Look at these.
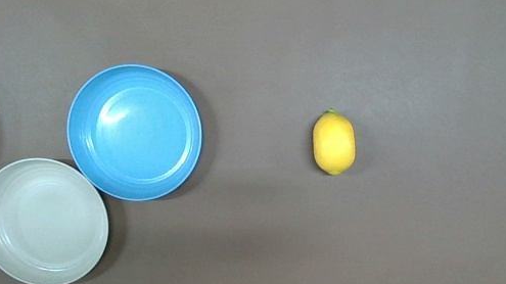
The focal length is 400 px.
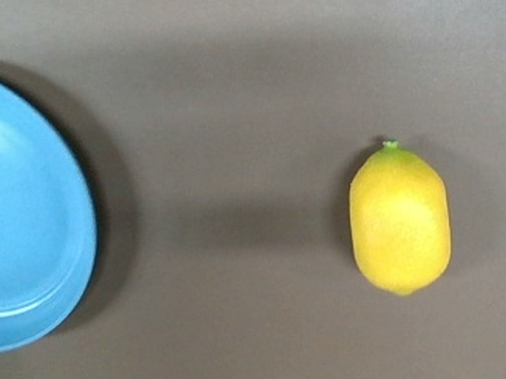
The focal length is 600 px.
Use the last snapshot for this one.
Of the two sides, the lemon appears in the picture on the right.
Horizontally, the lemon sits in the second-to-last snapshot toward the right.
